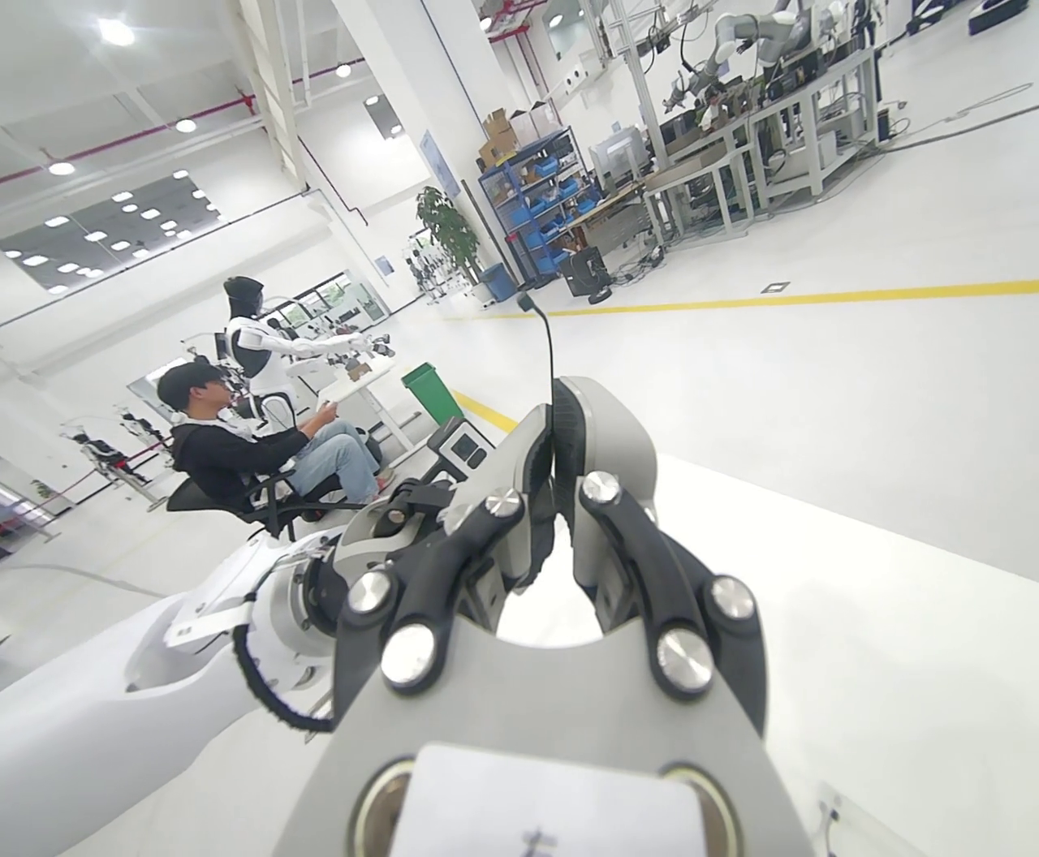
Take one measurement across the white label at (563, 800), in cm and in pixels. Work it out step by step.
Real span ≈ 3.6 cm
Edge pixels: (405, 800), (697, 800)
Apparent span = 697 - 405 = 292 px
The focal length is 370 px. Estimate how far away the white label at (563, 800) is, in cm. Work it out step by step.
Depth = focal length * real span / apparent span = 370 * 3.6 / 292 = 4.6 cm
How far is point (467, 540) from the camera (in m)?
0.078
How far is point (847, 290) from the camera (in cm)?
185.1
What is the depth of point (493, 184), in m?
4.522
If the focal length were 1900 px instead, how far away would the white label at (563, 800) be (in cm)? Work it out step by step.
Depth = focal length * real span / apparent span = 1900 * 3.6 / 292 = 23.4 cm
